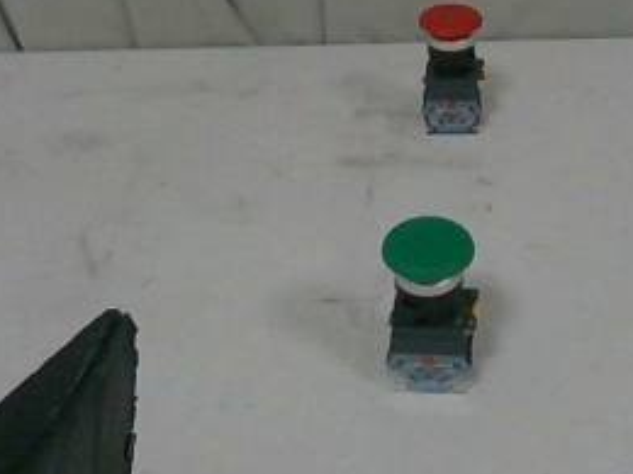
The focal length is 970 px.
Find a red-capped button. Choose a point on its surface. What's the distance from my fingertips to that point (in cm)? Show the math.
Where the fingertips would meet: at (491, 314), depth ≈ 10.0 cm
Red-capped button: at (449, 23), depth ≈ 57.5 cm
Forward = object depth - fingertip depth = 57.5 - 10.0 = 47.5 cm
Right of the fingertips ≈ 1.2 cm
Down from the fingertips ≈ -6.6 cm
Straight-line distance = √(forward² + right² + down²) = √(47.5² + 1.2² + (-6.6)²) = 48.0 cm
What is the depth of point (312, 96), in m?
0.65
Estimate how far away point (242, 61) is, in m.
0.69
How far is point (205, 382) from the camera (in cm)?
43.7
